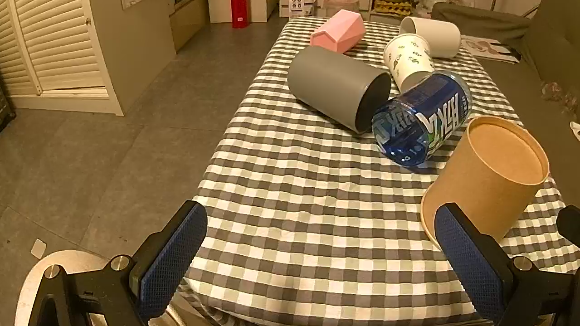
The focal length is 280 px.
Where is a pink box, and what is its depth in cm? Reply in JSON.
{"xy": [343, 30], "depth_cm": 41.5}
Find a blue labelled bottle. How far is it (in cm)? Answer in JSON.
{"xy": [411, 124], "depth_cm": 23.4}
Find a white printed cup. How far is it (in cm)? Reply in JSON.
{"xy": [406, 55], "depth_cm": 34.2}
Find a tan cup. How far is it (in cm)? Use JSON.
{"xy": [492, 155], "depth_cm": 16.8}
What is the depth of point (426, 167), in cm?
26.5
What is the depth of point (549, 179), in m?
0.244
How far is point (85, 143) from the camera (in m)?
0.908
